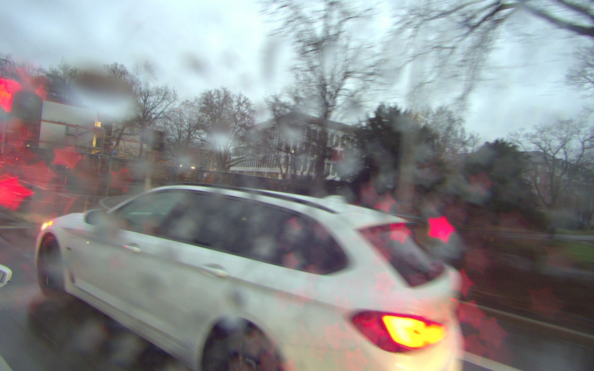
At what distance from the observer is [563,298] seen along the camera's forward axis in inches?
239

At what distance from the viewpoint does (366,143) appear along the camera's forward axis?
24268mm

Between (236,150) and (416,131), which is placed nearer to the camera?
(416,131)

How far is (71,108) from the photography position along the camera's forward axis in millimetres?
43740

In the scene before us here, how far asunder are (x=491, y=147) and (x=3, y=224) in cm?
4186

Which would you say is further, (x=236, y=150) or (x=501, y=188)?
(x=236, y=150)

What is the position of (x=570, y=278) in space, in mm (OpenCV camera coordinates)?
(5971, 1784, 6690)

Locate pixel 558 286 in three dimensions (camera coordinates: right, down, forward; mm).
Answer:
(5261, 1806, 6182)

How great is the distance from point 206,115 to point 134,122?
27.5m

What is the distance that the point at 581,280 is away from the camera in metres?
6.56

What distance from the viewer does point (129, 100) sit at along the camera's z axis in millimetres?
30234

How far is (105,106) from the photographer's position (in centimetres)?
6273

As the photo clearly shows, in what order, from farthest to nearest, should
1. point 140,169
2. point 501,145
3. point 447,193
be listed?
point 501,145
point 140,169
point 447,193

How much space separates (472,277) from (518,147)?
3784 cm

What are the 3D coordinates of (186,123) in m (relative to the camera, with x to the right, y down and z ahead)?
(-22.91, -13.82, 62.21)

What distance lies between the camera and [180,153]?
234 ft

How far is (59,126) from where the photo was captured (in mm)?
43189

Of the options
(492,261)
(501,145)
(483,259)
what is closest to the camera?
(492,261)

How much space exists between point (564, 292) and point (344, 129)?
672 centimetres

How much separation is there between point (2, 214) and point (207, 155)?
107 feet

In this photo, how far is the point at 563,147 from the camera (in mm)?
54213

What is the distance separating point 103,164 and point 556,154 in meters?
73.8

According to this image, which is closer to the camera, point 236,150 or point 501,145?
point 501,145
